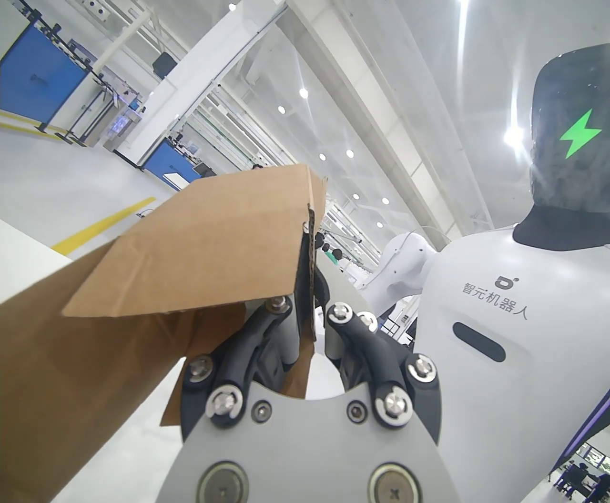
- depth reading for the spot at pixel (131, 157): 426.2 cm.
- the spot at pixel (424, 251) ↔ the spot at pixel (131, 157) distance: 564.3 cm.
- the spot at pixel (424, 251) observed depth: 47.2 cm.
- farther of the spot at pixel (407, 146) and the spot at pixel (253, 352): The spot at pixel (407, 146).
